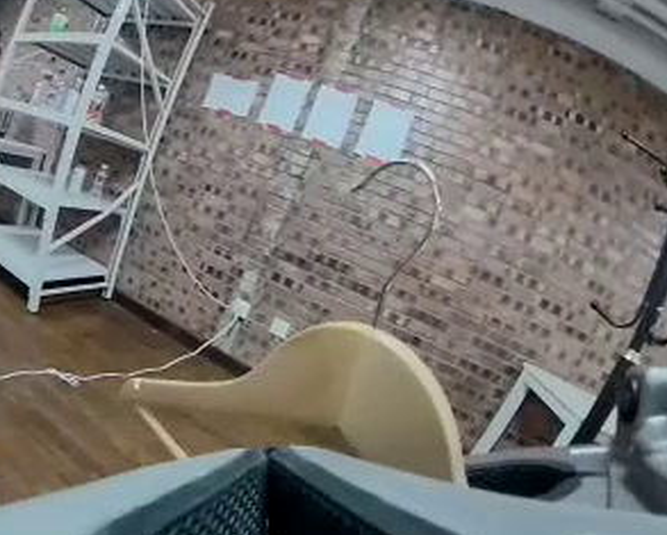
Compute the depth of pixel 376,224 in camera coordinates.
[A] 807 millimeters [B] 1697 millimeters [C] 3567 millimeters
B
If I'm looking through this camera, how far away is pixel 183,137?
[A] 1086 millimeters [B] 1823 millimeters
B
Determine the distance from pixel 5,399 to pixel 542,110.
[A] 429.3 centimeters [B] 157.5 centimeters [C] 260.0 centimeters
C
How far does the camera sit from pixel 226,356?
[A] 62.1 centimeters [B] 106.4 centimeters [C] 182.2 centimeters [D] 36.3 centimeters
C
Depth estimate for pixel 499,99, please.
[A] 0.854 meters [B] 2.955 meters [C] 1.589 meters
C
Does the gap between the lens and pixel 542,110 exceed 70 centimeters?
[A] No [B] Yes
B
